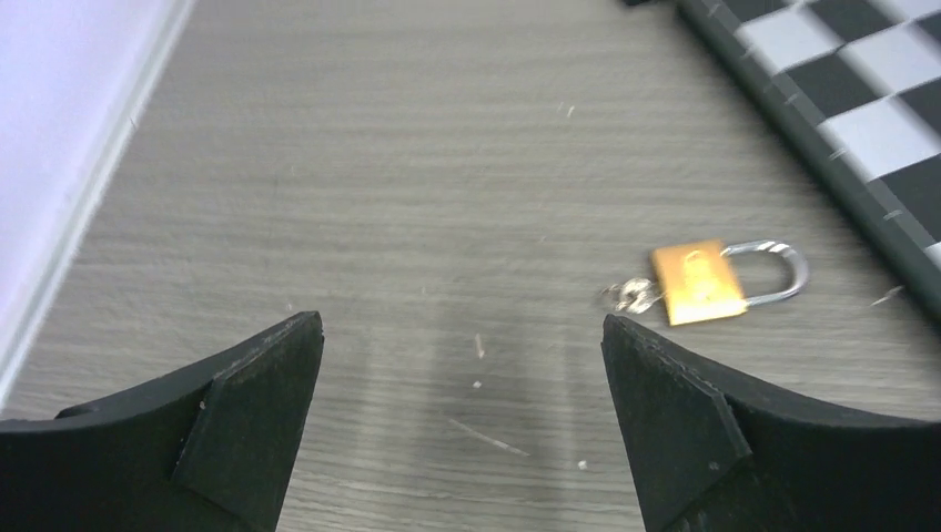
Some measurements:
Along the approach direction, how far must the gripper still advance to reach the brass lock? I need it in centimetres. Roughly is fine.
4 cm along the approach axis.
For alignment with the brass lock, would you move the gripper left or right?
Right for the brass lock.
